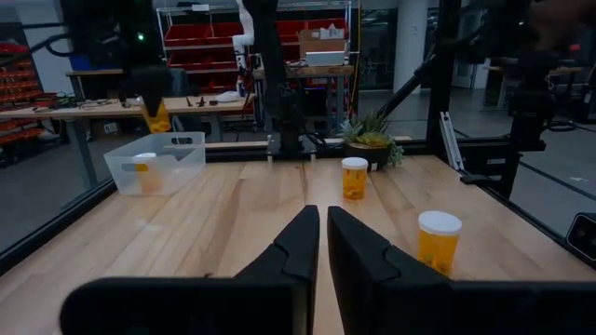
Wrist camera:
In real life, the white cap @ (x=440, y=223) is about 4.6 centimetres long.
